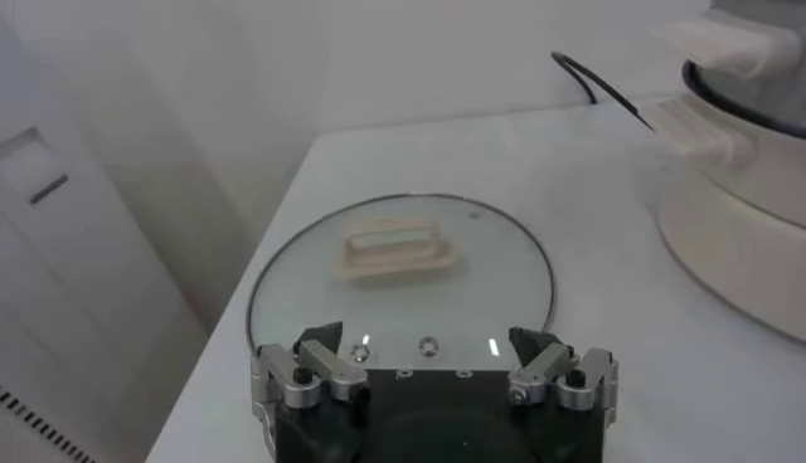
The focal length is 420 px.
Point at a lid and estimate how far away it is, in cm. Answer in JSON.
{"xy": [418, 267], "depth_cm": 36.3}
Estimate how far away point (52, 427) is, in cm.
51.5
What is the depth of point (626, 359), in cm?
30.5
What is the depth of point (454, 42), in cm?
60.9
